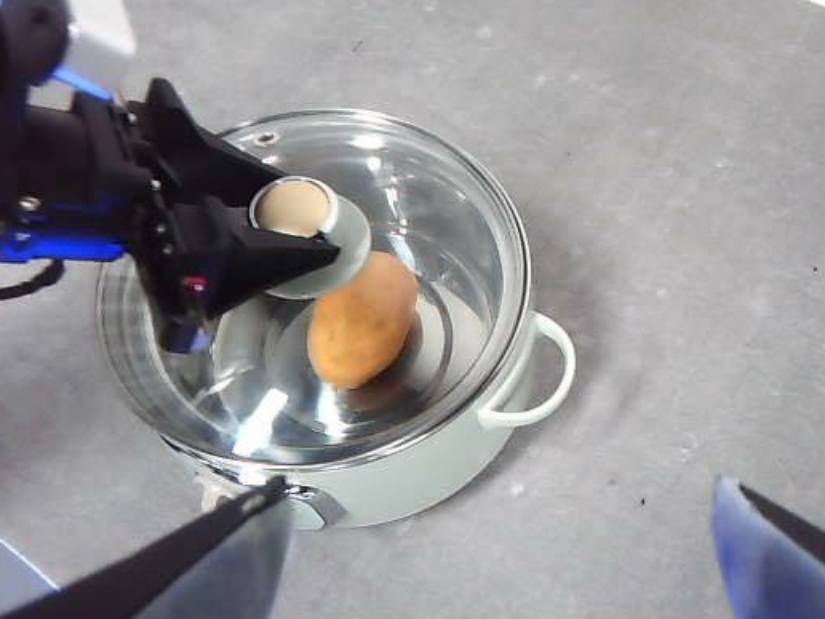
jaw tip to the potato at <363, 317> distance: 13 inches.
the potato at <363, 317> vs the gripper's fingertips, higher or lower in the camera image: Higher.
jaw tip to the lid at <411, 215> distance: 14 inches.
